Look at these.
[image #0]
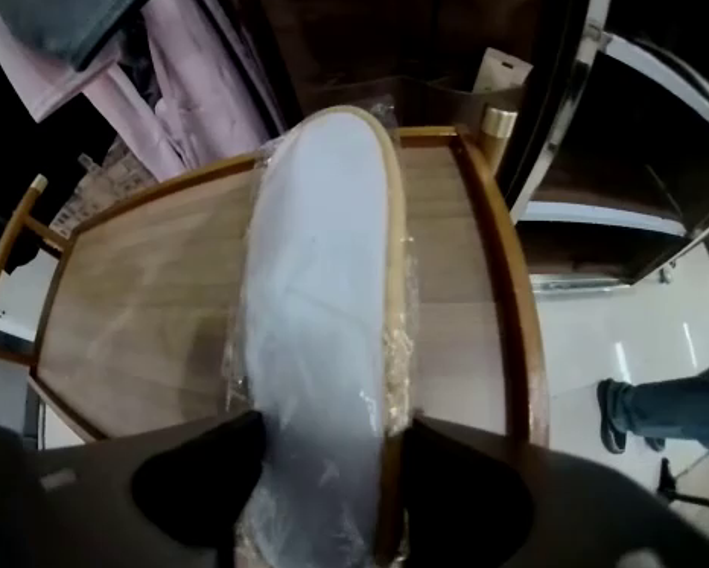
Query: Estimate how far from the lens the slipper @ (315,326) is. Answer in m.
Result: 0.082 m
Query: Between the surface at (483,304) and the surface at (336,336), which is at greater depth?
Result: The surface at (483,304)
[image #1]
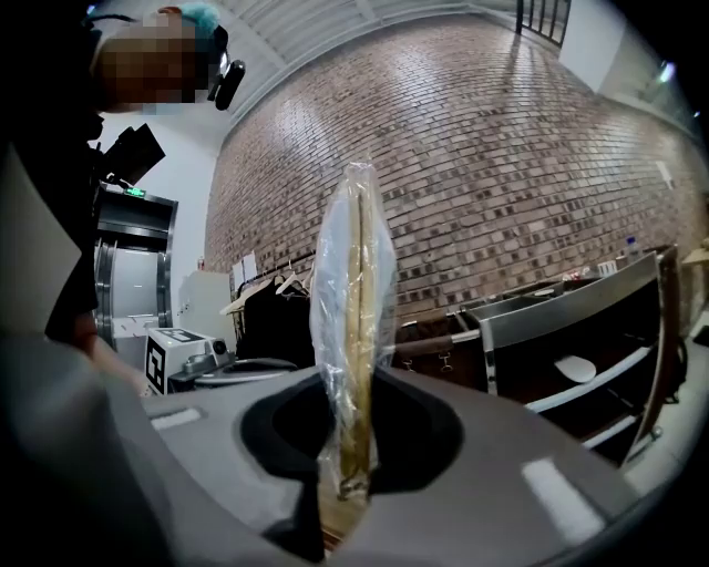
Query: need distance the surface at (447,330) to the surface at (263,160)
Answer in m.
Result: 2.400 m
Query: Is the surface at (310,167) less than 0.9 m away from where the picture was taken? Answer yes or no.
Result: No
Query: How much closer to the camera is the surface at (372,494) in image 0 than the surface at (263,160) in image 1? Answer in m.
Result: 1.491 m
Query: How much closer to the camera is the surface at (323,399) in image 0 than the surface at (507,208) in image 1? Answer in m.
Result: 0.599 m
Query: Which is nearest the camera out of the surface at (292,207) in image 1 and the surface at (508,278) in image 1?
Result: The surface at (508,278) in image 1
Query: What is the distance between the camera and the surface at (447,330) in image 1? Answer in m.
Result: 0.752 m
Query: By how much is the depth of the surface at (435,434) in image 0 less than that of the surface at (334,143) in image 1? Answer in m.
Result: 1.082 m
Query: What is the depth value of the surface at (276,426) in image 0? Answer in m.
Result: 0.074 m
